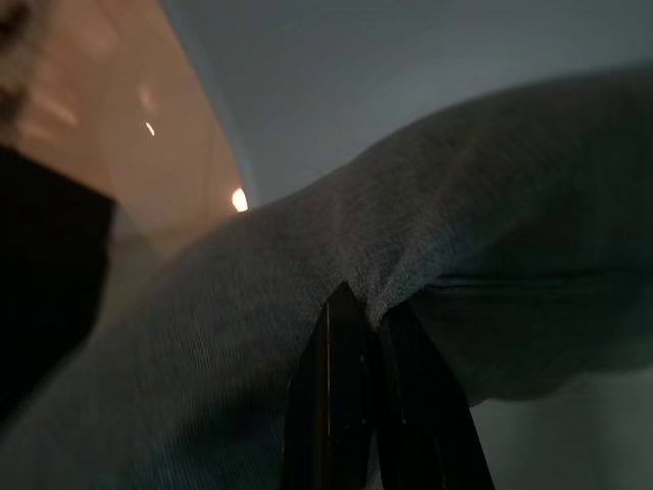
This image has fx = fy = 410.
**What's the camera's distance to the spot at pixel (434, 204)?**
9.1 cm

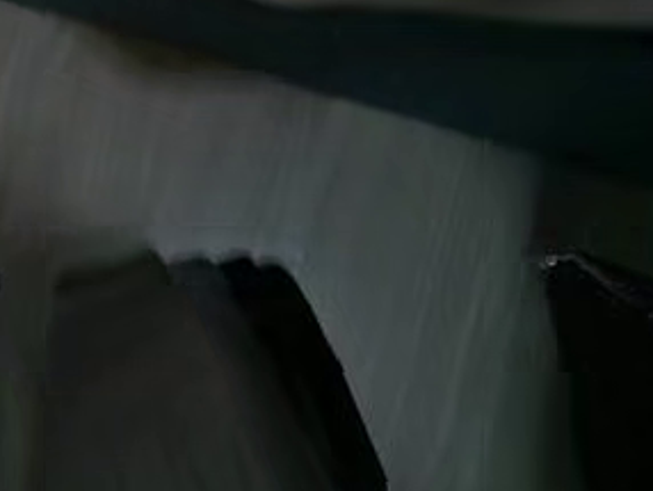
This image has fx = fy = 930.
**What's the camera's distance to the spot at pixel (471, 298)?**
59.2 cm

